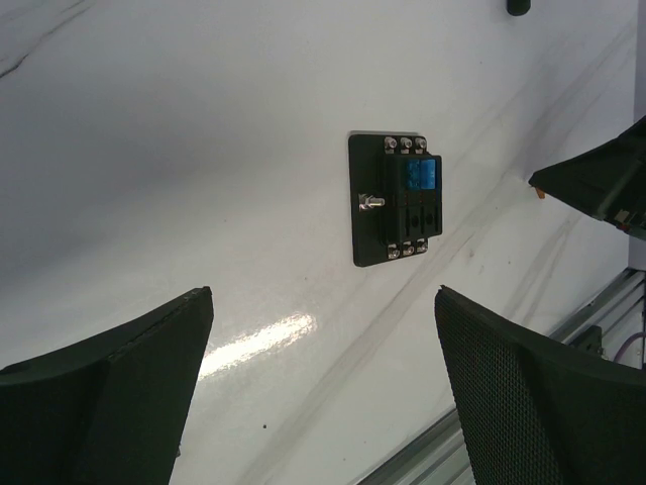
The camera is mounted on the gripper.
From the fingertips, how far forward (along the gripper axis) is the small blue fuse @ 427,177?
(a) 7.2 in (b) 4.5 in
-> (b) 4.5 in
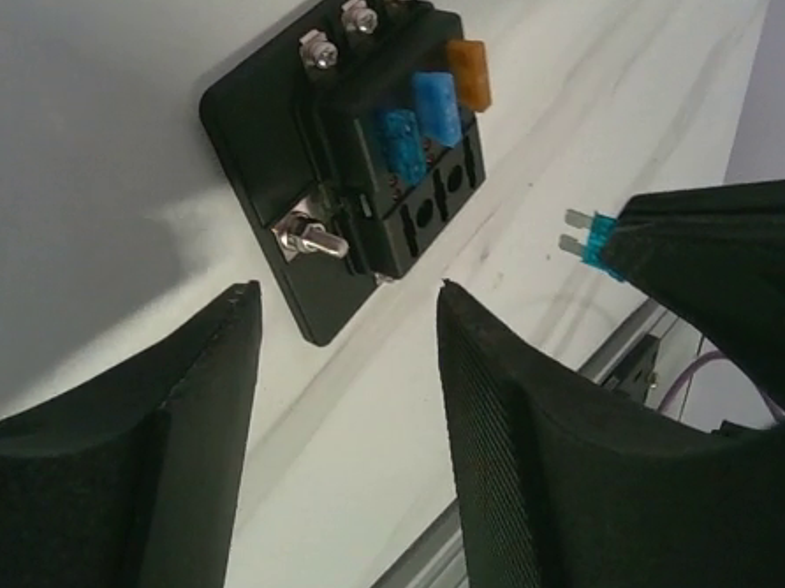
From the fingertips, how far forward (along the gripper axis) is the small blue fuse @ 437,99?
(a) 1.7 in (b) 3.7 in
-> (a) 1.7 in
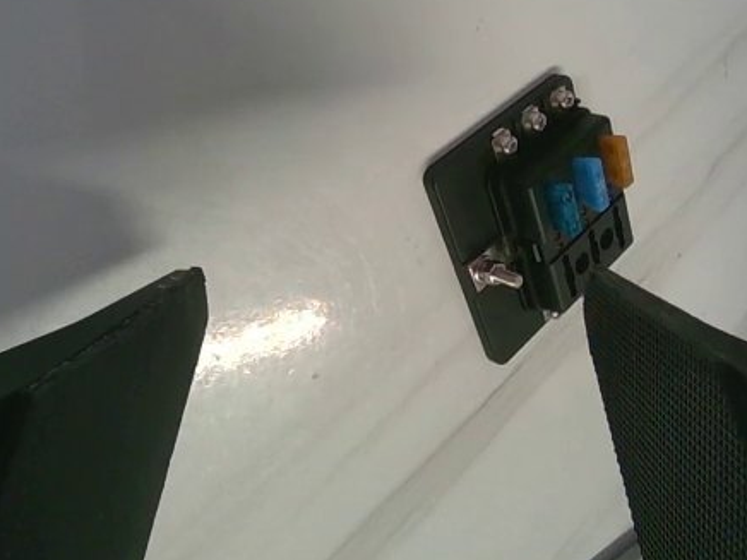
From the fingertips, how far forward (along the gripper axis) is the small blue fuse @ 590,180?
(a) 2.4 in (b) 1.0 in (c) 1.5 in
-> (a) 2.4 in
